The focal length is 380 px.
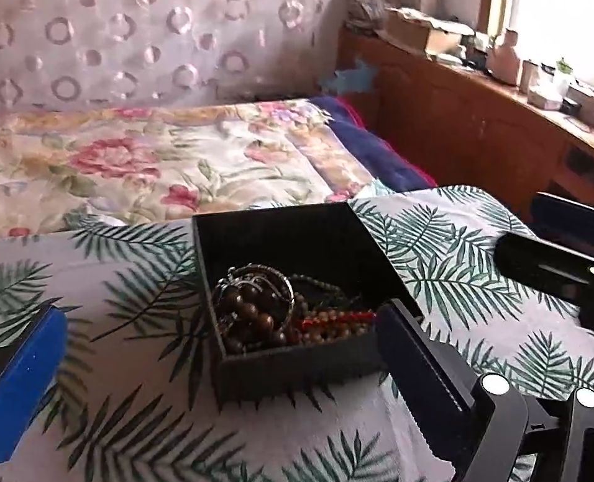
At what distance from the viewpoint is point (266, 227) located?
0.297 m

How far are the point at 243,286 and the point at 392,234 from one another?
186mm

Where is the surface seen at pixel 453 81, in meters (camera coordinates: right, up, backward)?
(0.703, 0.649, -1.447)

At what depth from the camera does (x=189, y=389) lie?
226 millimetres

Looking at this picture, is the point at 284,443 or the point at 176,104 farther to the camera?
the point at 176,104

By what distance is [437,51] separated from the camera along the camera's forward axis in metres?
1.564

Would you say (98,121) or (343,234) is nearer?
(343,234)

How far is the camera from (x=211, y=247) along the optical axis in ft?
0.938

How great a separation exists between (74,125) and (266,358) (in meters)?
1.254

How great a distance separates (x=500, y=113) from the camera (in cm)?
127.5

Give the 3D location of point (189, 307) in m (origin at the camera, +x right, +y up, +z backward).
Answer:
(-0.080, -0.052, -0.279)

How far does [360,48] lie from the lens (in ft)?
6.360

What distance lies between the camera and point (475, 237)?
1.323ft

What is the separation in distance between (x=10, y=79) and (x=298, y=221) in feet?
6.555

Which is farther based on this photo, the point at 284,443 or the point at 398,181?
the point at 398,181

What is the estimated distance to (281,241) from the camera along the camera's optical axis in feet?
1.005

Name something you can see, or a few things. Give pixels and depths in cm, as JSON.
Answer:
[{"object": "black jewelry box", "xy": [285, 372], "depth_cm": 21.4}, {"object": "palm-print bedspread", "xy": [161, 459], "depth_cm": 18.6}]

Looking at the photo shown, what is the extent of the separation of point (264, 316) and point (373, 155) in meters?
1.034
